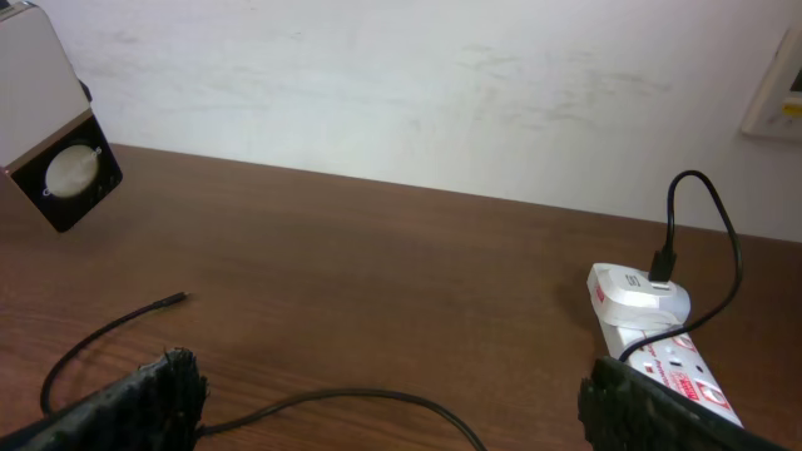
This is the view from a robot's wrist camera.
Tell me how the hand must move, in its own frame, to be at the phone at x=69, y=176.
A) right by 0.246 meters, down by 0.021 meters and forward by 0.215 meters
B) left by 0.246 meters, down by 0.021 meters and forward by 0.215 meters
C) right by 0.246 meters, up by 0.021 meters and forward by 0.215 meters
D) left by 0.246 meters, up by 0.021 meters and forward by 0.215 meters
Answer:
B)
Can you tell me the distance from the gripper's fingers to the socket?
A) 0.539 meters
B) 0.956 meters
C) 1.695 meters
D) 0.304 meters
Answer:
D)
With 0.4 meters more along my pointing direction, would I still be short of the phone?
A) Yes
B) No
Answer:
B)
